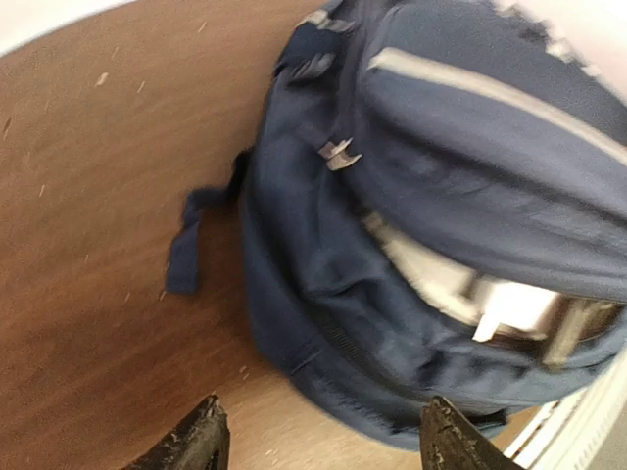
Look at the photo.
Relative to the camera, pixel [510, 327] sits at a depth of 156 mm.
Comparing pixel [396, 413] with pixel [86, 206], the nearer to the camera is pixel [396, 413].
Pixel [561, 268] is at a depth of 117 mm.
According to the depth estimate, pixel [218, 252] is 242 mm from the camera.
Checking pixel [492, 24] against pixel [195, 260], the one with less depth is pixel [492, 24].
